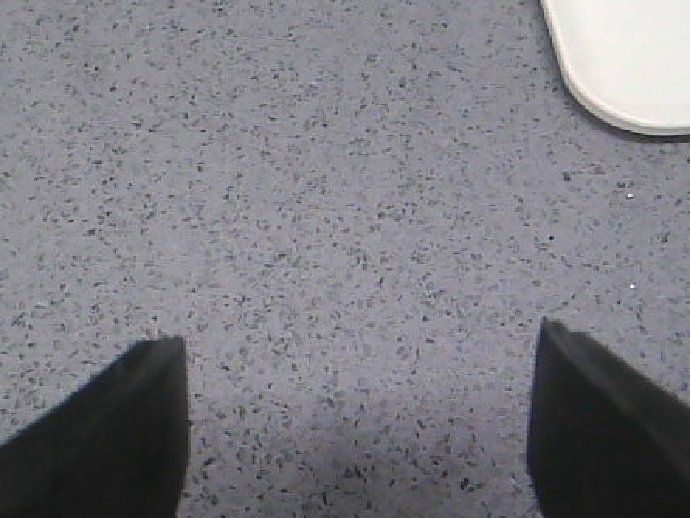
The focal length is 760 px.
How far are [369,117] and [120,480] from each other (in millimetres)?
218

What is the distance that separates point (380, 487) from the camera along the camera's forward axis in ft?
0.756

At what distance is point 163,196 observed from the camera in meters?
0.274

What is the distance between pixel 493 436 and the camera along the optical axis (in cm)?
23.8

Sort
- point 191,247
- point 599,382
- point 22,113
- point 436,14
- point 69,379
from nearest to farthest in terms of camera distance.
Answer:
point 599,382, point 69,379, point 191,247, point 22,113, point 436,14

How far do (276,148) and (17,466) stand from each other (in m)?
0.214

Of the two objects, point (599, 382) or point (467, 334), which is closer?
point (599, 382)

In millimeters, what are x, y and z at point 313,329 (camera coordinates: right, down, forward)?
(-10, 23, 252)

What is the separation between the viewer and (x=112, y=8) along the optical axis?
1.036 ft

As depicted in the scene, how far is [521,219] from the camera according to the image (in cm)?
27.4

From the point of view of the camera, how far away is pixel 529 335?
0.253m

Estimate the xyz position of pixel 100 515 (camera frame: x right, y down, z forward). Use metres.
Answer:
(-0.028, 0.029, 0.089)

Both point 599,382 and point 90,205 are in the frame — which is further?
point 90,205

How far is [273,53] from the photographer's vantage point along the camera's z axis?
12.08 inches

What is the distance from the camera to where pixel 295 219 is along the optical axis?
0.271 meters

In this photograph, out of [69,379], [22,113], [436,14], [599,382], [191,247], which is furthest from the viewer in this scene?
[436,14]

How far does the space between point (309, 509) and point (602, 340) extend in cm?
10.9

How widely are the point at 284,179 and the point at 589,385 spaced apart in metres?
0.193

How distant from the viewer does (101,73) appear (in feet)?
0.982

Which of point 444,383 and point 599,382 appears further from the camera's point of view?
point 444,383

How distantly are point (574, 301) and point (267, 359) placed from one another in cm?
10.5

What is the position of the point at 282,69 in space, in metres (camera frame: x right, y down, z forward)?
(-0.025, -0.077, 0.303)

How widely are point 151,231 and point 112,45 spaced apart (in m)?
0.090
